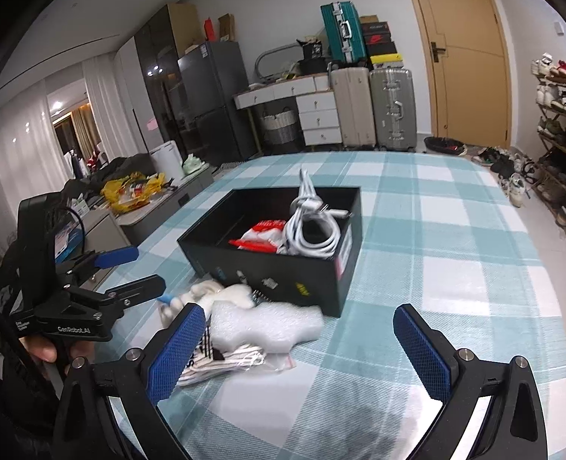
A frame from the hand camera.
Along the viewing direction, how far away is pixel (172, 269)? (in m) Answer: 0.34 meters from the camera.
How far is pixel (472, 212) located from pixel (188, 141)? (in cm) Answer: Close to 331 centimeters.
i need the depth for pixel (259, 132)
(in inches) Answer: Roughly 95 inches.
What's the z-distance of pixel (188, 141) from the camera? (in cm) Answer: Approximately 288 centimeters.
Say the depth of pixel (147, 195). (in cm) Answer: Roughly 98 centimeters from the viewpoint.
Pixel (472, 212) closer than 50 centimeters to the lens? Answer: Yep.
